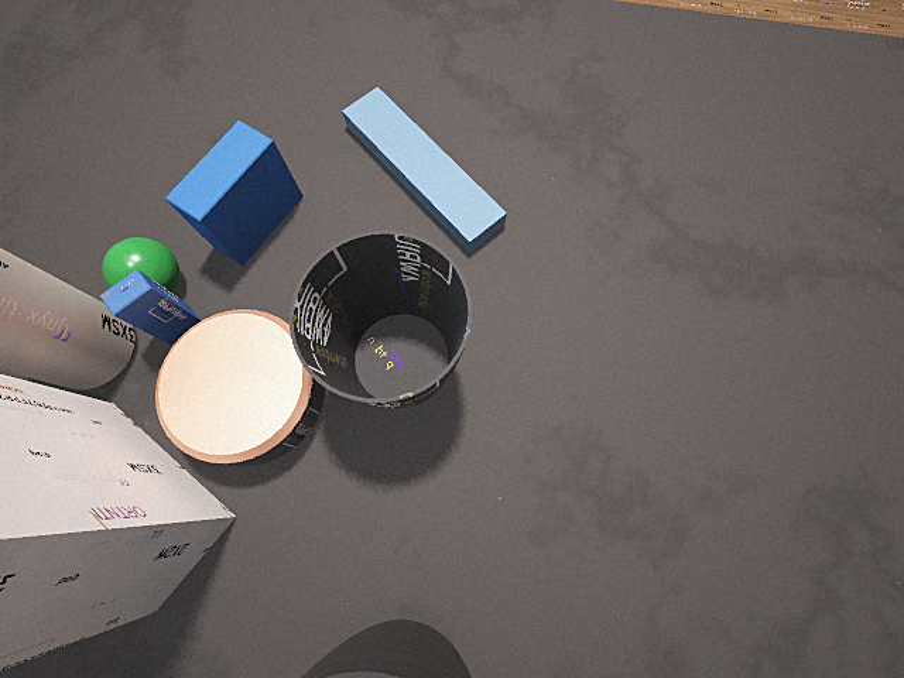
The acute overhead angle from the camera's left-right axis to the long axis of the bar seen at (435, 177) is 50 deg.
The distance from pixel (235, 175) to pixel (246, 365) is 11 cm.
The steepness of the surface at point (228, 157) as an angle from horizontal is 0 deg.
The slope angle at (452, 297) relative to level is 83 deg.
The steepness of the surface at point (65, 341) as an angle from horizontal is 90 deg.
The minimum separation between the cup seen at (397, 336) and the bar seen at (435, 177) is 5 cm.
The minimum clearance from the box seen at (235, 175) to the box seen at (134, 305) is 4 cm.
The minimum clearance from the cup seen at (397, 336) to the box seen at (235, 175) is 8 cm.
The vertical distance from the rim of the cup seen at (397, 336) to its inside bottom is 8 cm.
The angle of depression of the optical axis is 73 deg.
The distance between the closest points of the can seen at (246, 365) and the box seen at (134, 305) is 2 cm.
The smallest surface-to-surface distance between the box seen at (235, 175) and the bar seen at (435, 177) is 6 cm.
